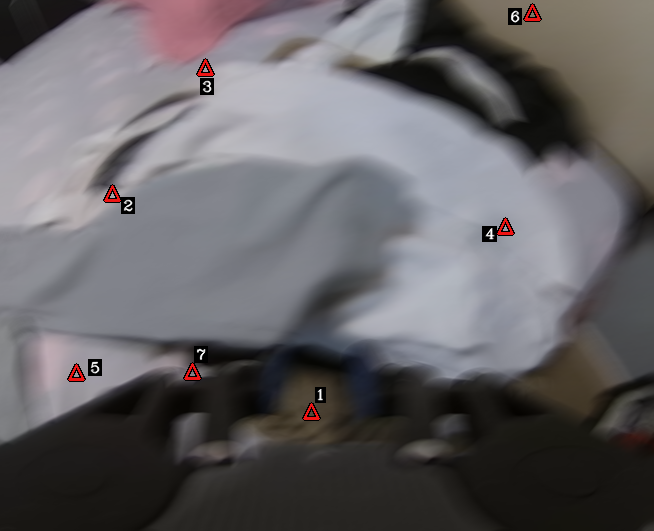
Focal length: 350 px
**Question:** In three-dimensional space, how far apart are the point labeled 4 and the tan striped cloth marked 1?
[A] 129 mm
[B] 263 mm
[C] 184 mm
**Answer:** C

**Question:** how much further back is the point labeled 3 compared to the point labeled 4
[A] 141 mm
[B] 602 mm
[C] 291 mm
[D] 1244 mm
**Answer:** C

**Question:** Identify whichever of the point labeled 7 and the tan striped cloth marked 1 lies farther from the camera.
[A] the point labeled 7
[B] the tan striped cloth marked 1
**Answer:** A

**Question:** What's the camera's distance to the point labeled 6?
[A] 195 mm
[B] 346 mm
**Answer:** B

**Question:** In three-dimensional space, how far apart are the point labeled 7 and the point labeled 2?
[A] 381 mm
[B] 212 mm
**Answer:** B

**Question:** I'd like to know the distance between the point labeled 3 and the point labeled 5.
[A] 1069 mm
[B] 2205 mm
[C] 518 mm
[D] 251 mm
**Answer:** C

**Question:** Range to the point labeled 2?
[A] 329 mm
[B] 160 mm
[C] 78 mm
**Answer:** A

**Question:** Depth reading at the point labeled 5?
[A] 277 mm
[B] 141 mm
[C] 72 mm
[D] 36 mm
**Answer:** A

